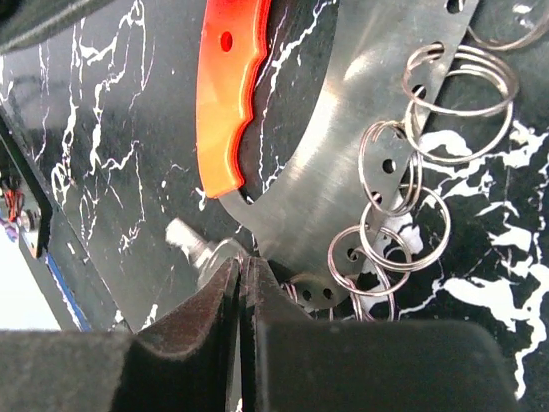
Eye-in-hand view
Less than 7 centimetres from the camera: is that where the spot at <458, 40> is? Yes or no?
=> no
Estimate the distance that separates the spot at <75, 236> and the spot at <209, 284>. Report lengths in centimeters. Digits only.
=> 22.6
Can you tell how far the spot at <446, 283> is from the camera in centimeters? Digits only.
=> 10.7
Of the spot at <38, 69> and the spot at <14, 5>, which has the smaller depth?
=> spot at <14, 5>
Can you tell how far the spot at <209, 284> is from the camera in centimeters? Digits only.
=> 11.0
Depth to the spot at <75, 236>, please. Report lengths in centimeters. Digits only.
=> 29.3
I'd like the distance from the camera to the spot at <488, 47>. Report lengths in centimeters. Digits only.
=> 9.1
